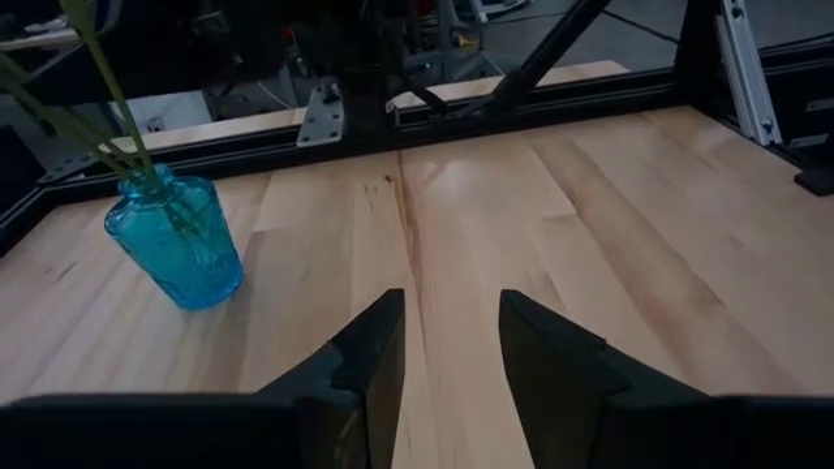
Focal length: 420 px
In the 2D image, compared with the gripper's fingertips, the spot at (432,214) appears higher.
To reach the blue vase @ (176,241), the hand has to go left.
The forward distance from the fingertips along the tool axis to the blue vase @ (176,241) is 16.0 centimetres.
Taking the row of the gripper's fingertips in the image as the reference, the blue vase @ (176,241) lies above it.
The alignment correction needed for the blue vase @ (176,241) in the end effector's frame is 17.0 centimetres to the left and 4.1 centimetres down.
